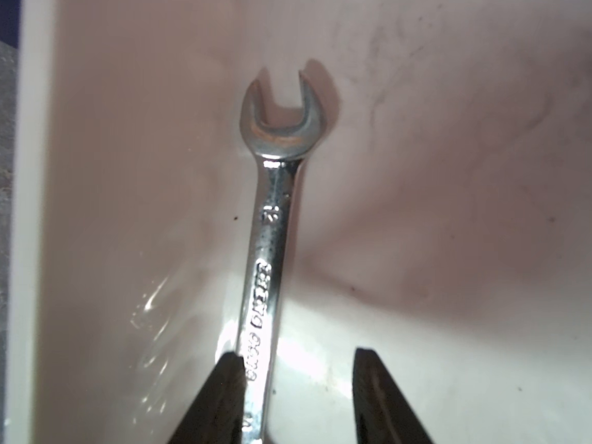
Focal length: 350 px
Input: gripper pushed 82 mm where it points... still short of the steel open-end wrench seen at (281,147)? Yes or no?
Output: no
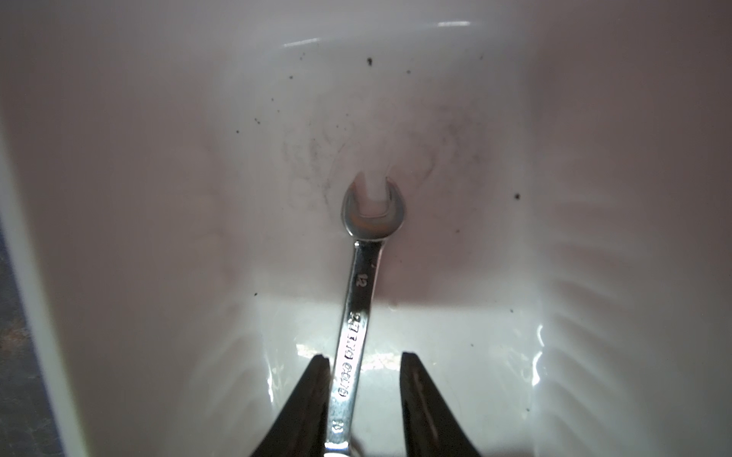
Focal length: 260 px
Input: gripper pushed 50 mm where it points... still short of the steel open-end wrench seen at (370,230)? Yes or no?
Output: no
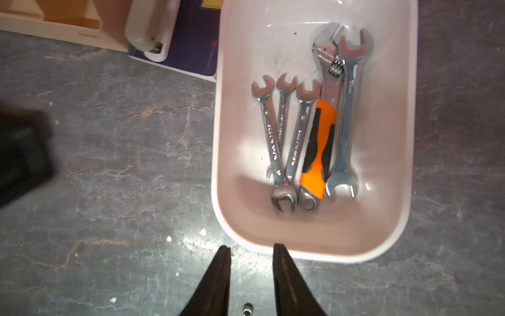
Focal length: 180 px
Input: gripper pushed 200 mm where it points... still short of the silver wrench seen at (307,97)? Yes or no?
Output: no
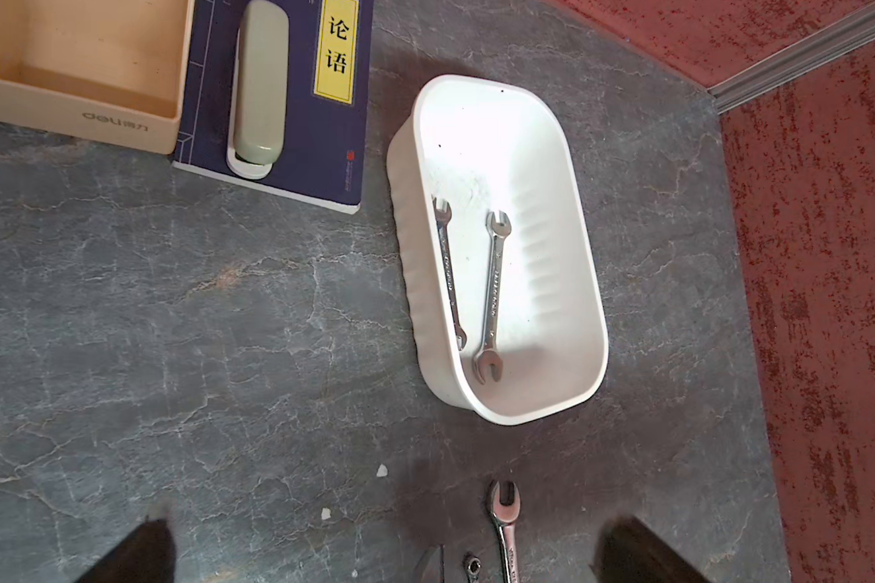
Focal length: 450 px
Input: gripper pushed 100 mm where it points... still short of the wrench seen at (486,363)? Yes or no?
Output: yes
